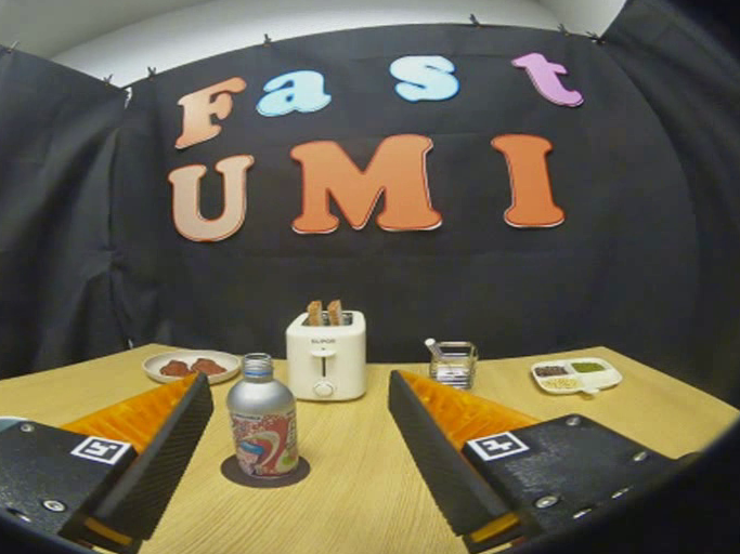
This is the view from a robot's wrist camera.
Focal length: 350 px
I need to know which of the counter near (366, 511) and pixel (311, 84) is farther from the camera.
Pixel (311, 84) is deeper.
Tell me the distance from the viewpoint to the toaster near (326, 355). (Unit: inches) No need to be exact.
The depth is 21 inches.
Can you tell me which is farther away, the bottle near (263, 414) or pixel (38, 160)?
Pixel (38, 160), by depth.
